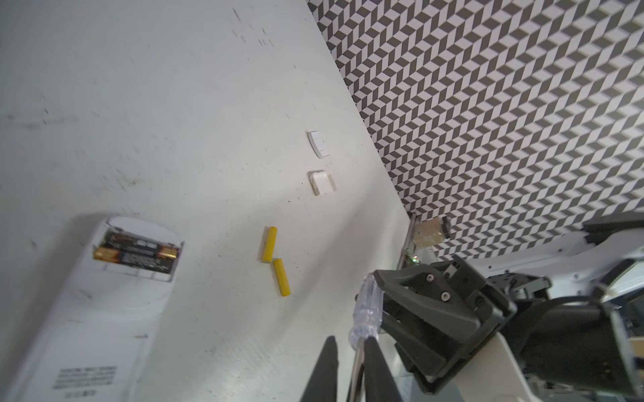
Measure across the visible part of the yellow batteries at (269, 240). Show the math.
Actual span ≈ 4.3 cm
Edge pixels: (266, 262), (272, 226)
Apparent span = √((272 − 266)² + (262 − 226)²) = 36 px
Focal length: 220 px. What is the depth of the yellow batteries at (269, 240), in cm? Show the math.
Distance from the camera = focal length × actual span ÷ apparent span = 220 × 4.3 ÷ 36 = 26.3 cm
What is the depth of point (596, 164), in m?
0.550
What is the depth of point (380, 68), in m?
0.625
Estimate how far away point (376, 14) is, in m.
0.577
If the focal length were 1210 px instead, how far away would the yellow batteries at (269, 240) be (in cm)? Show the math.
Distance from the camera = focal length × actual span ÷ apparent span = 1210 × 4.3 ÷ 36 = 144.5 cm
